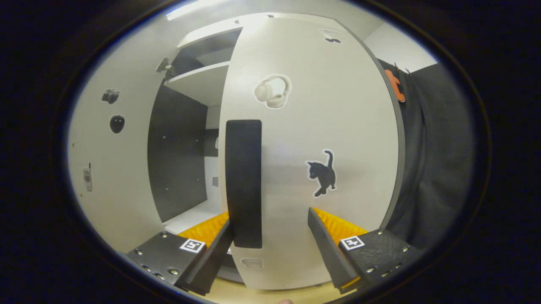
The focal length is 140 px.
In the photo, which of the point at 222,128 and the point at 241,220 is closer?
the point at 241,220

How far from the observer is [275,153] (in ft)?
0.463

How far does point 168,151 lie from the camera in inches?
11.07

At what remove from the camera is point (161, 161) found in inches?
10.04

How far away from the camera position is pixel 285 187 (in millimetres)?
141

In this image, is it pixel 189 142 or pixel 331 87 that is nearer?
pixel 331 87

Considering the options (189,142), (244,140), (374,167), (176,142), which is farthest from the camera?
(189,142)

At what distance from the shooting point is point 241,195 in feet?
0.372

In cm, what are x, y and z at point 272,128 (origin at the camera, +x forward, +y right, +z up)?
(14.1, 0.2, 3.2)

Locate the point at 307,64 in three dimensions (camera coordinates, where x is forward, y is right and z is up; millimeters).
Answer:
(137, 50, 139)

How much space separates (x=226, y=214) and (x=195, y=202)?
346mm

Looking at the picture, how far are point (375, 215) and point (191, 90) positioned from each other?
0.528 metres

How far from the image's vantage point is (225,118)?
14.1cm

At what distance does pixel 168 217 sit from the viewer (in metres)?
0.242

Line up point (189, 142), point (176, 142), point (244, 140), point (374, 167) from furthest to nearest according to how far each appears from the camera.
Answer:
point (189, 142)
point (176, 142)
point (374, 167)
point (244, 140)

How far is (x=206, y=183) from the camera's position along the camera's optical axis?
0.450m

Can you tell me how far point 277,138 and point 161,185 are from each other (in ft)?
1.045

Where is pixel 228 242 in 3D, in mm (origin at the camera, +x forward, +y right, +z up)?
(97, -40, -93)

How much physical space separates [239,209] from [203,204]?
1.277 feet

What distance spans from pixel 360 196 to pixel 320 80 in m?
0.175

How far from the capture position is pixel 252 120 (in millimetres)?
112

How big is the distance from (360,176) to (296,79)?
6.14 inches

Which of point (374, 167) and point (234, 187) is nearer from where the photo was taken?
point (234, 187)
